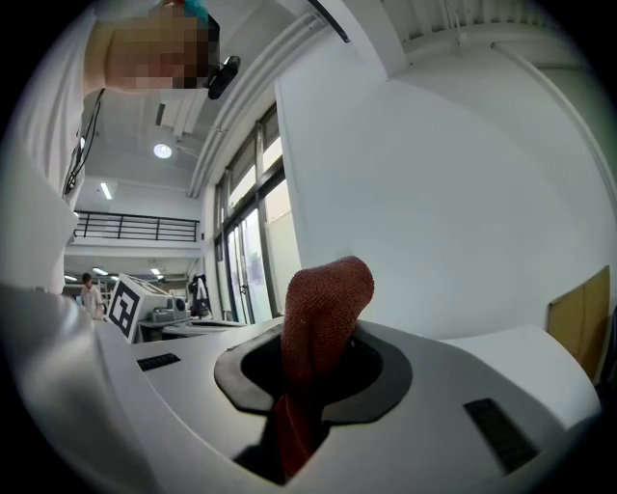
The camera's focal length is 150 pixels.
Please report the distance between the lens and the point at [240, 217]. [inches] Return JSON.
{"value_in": 109.7}

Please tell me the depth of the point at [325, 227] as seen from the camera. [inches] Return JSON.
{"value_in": 39.7}

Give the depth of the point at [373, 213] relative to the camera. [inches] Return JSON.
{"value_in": 31.0}

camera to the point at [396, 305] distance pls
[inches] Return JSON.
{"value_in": 26.4}

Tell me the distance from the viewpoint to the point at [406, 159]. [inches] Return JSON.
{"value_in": 25.9}

